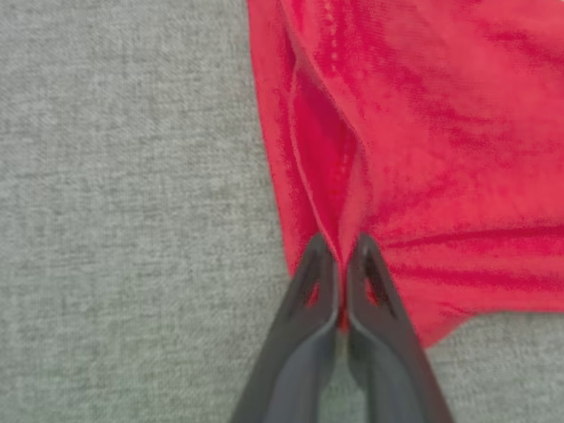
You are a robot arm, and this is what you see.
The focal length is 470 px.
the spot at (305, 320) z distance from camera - 0.078m
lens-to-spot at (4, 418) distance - 0.098m
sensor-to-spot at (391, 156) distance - 0.105m
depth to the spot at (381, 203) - 0.102m
